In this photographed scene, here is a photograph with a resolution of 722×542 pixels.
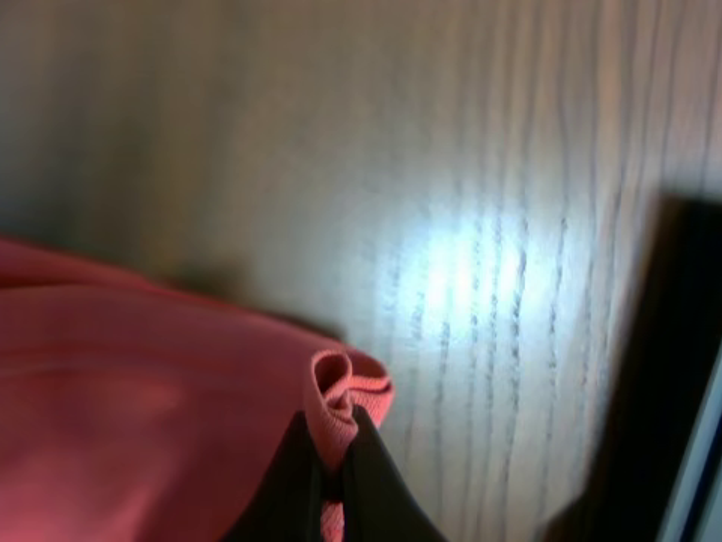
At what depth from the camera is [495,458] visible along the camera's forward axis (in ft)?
0.45

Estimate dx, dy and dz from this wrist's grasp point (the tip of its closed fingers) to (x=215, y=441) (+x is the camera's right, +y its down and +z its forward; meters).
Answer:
(-0.025, 0.003, 0.011)

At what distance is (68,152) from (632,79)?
127mm

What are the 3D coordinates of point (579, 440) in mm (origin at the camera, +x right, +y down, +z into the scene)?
(63, 49, 145)

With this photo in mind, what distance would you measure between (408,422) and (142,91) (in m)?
0.10

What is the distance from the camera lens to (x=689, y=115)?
128mm

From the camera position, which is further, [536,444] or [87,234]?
[536,444]

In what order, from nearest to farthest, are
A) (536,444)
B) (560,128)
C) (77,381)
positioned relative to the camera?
(77,381) → (560,128) → (536,444)

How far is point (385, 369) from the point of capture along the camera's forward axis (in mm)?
121

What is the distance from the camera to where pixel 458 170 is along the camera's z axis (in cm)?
11.3

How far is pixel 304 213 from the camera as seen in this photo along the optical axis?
10.6cm

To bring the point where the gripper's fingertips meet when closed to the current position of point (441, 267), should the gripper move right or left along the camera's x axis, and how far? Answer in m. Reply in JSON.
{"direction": "right", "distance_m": 0.026}

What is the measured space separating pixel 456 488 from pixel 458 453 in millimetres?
11

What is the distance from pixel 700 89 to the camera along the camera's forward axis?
4.99 inches

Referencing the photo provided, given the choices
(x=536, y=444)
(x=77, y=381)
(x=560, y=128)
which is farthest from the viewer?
(x=536, y=444)

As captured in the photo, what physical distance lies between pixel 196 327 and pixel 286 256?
2.4cm

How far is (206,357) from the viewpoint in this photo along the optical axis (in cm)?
10.1

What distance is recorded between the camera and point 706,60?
4.92 inches

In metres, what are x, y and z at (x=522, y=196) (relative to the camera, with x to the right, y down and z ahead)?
(0.039, -0.018, 0.120)

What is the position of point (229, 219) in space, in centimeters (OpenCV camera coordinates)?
(-2.8, -1.1, 10.1)

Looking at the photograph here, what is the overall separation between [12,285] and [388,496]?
0.261 ft

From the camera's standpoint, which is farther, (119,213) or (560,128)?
(560,128)

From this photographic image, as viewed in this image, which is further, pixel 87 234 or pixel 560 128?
pixel 560 128

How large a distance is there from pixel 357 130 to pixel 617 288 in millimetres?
83

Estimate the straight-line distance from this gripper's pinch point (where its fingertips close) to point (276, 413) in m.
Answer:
0.01

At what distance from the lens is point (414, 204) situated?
0.11m

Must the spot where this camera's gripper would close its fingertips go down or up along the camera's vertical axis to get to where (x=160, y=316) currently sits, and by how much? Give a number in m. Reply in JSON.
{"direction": "up", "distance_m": 0.025}
